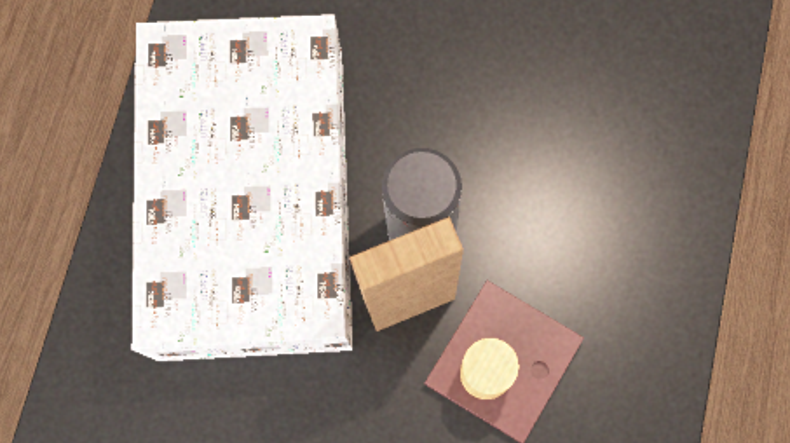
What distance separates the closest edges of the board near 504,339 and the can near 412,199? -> Around 4 centimeters
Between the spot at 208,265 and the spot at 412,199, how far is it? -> Around 16 centimeters
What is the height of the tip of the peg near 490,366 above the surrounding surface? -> Around 5 centimeters
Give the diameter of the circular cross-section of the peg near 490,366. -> Around 4 centimeters
